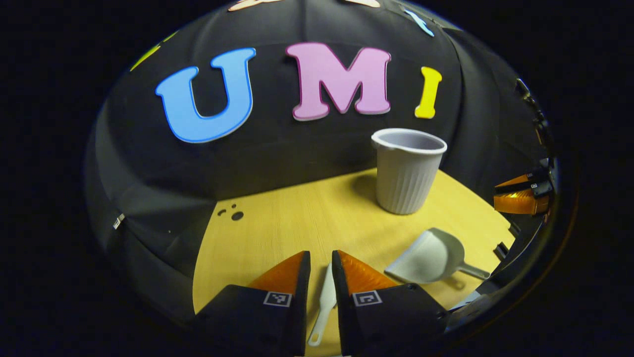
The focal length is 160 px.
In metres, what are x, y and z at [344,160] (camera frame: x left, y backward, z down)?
(-0.096, -0.523, -0.079)

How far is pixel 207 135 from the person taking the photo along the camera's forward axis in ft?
1.062

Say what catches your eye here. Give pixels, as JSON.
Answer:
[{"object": "grey dustpan", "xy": [431, 255]}, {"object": "small pale broom", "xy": [324, 300]}, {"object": "wooden table", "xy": [277, 223]}]

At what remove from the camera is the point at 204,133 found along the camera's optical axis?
31.6cm

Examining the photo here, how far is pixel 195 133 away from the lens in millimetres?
306

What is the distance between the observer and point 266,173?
0.474 m

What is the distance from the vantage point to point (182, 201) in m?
0.419

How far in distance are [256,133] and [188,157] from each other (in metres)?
0.226

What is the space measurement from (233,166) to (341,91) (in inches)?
15.27

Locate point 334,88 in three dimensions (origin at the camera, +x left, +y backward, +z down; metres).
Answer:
(-0.046, -0.347, -0.278)

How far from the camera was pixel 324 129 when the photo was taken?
0.425 metres

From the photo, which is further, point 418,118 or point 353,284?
point 418,118

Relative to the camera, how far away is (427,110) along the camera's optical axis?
44.8 centimetres

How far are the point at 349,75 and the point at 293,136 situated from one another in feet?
0.830

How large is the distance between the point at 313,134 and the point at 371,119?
7.37 inches

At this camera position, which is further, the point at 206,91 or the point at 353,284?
the point at 206,91

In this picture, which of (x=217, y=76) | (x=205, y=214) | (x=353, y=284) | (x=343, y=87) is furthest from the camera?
(x=205, y=214)

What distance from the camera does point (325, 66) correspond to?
0.985ft
